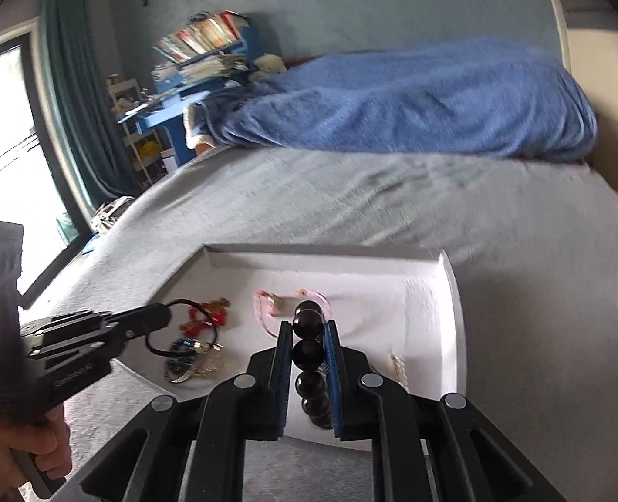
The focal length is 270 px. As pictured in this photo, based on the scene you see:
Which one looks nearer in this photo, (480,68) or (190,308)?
(190,308)

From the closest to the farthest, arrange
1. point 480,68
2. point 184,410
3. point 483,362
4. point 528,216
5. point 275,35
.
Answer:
1. point 184,410
2. point 483,362
3. point 528,216
4. point 480,68
5. point 275,35

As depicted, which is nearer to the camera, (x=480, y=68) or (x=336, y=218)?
(x=336, y=218)

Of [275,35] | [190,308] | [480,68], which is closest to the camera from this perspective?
[190,308]

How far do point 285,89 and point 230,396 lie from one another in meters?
1.148

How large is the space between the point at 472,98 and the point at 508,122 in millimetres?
134

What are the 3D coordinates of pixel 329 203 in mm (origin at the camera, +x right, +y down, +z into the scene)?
(34, -79, 436)

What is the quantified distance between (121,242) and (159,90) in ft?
5.241

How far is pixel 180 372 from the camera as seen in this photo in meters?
0.211

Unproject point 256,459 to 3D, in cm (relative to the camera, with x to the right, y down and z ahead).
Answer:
(-3.7, 14.6, 14.3)

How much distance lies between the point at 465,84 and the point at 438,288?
2.349ft

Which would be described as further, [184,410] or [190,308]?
[190,308]

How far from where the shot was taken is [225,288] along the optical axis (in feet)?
1.005

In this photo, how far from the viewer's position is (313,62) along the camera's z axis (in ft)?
2.984

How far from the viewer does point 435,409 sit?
0.066 meters

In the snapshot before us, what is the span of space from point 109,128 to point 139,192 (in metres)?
0.588

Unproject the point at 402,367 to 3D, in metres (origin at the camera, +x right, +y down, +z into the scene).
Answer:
(0.073, 0.089, 0.185)

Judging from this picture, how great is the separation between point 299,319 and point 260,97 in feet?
3.274

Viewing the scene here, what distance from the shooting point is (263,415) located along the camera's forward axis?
64mm

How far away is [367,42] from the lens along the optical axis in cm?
112.3

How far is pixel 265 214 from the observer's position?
1.451ft

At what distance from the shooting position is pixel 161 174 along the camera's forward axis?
73.84 inches

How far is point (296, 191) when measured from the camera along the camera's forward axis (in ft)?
1.650
